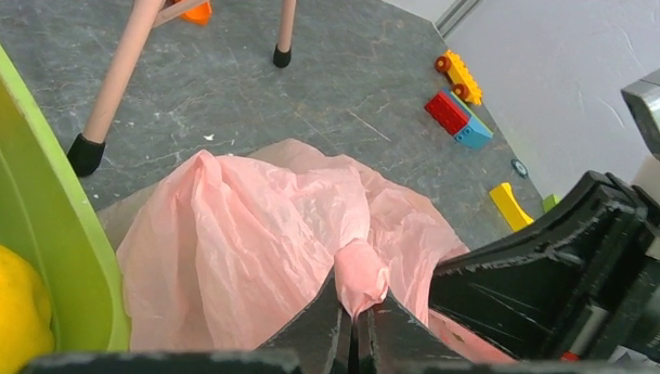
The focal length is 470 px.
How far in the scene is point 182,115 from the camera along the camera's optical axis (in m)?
0.422

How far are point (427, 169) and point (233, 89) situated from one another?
27.3 centimetres

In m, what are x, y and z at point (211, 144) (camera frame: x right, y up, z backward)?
(-0.103, 0.036, -0.422)

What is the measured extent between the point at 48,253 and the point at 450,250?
0.220m

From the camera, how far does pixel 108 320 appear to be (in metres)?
0.217

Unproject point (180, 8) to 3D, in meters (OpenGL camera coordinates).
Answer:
(-0.127, 0.152, -0.417)

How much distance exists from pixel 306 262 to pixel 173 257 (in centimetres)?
5.7

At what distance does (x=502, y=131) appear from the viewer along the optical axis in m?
0.897

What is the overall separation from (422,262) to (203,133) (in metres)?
0.249

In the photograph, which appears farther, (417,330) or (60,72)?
(60,72)

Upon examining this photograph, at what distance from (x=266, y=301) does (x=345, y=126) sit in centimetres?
40.2

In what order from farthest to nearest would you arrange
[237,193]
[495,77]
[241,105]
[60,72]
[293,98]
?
[495,77] → [293,98] → [241,105] → [60,72] → [237,193]

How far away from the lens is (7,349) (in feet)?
0.659

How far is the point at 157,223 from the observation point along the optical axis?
0.198 meters

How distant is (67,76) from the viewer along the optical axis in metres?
0.377

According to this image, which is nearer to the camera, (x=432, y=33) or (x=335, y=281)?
(x=335, y=281)

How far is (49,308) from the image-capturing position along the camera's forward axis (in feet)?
0.794

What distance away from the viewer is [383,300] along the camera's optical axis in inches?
4.14

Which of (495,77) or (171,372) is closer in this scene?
(171,372)

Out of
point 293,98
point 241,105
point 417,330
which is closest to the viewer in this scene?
point 417,330

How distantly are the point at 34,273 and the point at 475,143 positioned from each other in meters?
0.626

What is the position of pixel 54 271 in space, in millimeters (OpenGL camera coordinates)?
(-143, -45, -252)

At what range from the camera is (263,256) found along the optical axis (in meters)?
0.183
